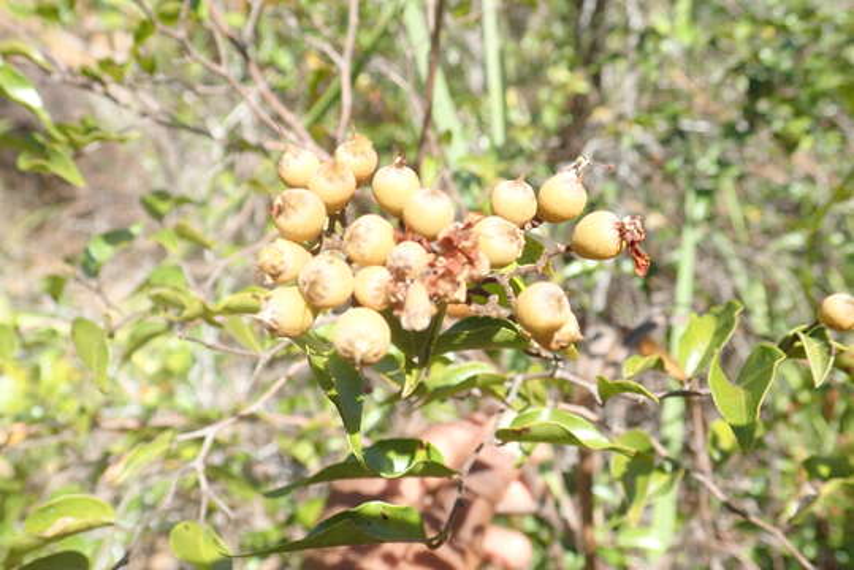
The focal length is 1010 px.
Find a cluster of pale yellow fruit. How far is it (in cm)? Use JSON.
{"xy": [412, 249], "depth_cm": 17.3}
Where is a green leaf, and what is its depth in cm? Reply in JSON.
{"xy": [381, 464], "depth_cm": 19.7}
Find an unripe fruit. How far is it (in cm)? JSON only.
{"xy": [395, 186], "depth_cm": 18.6}
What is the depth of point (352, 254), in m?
0.18
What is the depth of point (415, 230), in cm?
18.1
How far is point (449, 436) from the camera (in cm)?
27.2
